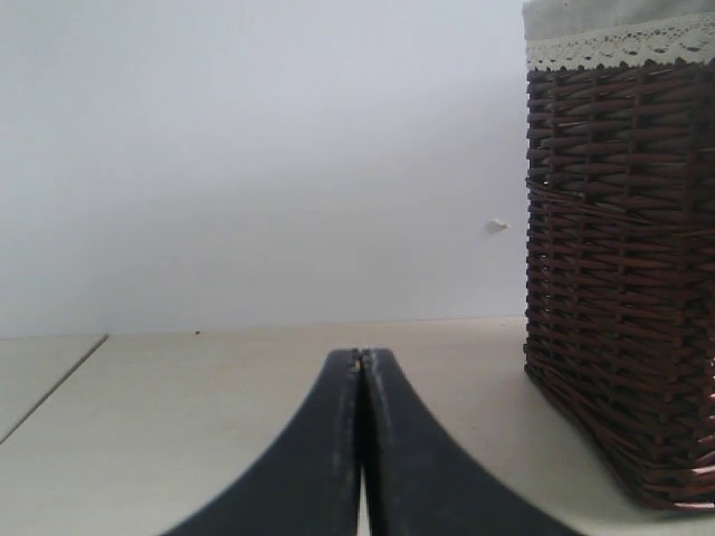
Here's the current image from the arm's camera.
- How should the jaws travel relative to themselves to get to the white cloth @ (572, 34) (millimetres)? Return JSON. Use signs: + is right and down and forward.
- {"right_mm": 155, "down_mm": -73, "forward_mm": 326}
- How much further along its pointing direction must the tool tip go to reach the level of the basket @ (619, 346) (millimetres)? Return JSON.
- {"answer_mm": 242}
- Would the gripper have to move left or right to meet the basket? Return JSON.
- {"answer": "right"}
